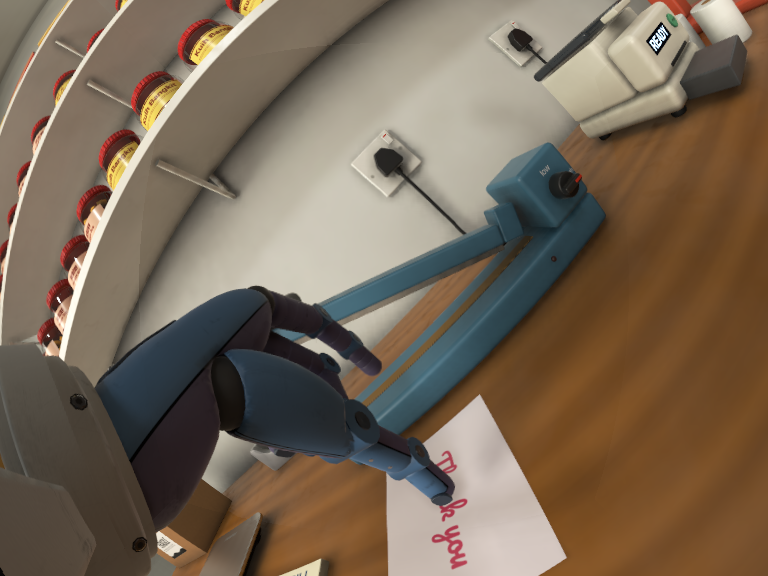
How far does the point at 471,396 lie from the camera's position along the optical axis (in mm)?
217

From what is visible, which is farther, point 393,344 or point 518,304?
point 393,344

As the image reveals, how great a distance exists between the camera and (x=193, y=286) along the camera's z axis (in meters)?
0.537

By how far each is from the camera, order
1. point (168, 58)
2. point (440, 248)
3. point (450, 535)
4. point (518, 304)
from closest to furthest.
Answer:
point (450, 535) → point (518, 304) → point (440, 248) → point (168, 58)

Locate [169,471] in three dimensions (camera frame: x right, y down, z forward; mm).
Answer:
(-46, 40, 48)

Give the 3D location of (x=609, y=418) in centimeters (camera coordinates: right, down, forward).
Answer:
(10.4, 6.0, 10.9)

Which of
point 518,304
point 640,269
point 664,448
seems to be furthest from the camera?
point 518,304

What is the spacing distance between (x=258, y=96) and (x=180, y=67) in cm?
26.9

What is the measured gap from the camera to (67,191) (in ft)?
1.360

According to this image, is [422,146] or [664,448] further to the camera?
[422,146]

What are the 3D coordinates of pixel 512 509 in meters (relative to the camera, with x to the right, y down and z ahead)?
(0.062, 0.106, 0.114)

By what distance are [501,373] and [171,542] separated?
66.6 cm

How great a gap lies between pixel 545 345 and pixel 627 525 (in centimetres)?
13.4

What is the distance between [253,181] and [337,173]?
0.154m

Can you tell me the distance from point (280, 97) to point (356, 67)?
14.8 cm

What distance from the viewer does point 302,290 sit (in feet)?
1.774

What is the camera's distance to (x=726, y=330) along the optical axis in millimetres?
75

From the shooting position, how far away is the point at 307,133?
48.7 centimetres

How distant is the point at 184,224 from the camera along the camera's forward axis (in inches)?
20.20

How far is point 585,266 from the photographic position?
0.675 ft

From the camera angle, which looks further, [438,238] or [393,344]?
[438,238]

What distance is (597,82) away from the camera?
0.239 m

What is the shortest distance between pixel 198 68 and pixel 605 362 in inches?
19.68
